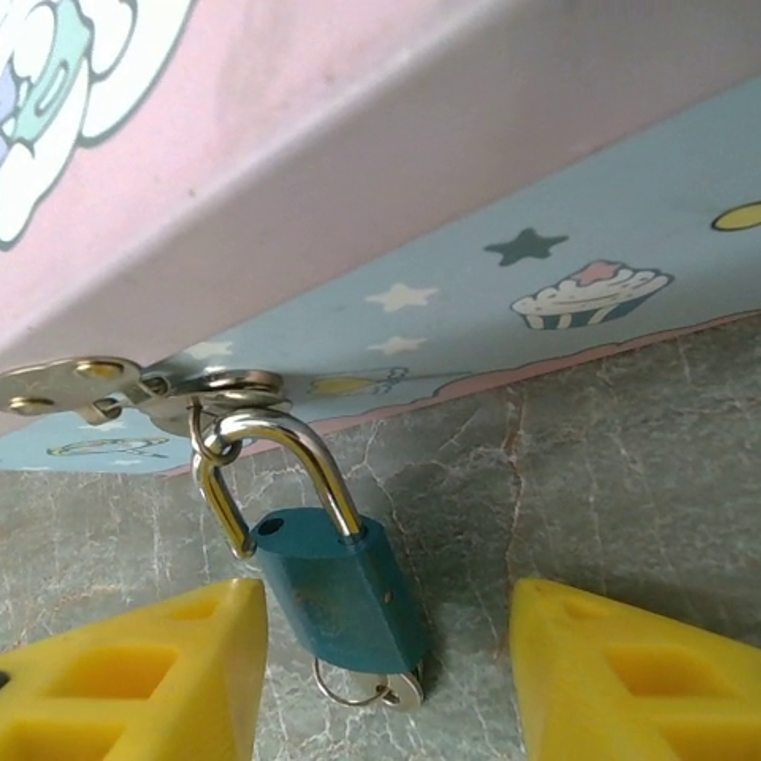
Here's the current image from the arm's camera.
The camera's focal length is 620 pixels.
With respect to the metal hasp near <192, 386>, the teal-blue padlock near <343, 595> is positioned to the right in the frame.
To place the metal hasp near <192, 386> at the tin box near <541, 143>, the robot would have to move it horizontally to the right in the image.
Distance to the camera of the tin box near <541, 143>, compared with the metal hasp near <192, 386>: closer.
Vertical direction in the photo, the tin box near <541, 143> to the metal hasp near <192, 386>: down.
